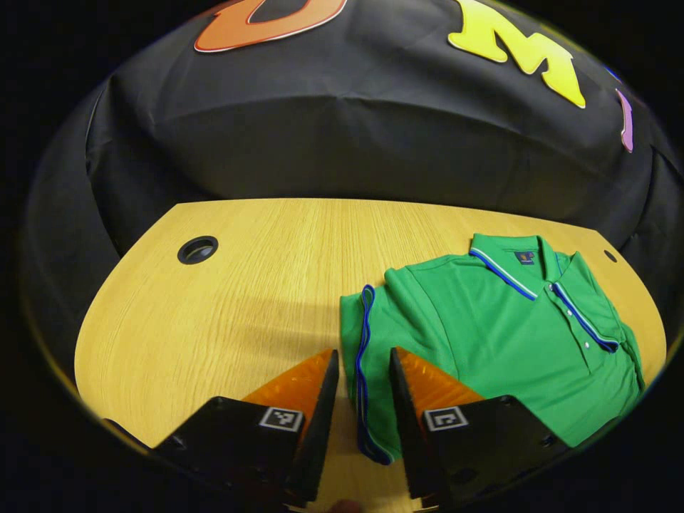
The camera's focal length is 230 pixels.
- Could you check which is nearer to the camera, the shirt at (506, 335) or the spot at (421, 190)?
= shirt at (506, 335)
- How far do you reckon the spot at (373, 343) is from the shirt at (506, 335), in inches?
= 4.4
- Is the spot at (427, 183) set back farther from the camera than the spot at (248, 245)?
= yes
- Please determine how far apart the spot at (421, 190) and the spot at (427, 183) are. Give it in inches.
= 0.7
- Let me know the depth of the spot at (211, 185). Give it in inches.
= 12.6
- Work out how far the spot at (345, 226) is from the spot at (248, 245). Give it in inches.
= 4.6
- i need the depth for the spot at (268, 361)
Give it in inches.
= 5.2
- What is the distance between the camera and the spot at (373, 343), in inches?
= 5.8
